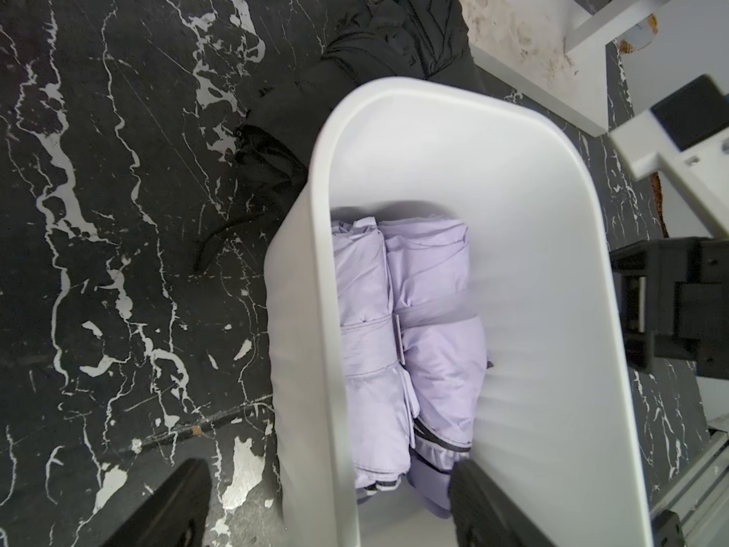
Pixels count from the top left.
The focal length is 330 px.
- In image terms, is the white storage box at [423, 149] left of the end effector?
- No.
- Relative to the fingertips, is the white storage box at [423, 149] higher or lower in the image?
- The white storage box at [423, 149] is higher in the image.
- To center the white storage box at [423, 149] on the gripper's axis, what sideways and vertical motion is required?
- Move the gripper 45 mm right and 72 mm up.
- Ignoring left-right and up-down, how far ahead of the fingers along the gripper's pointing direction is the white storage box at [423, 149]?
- Still 114 mm.
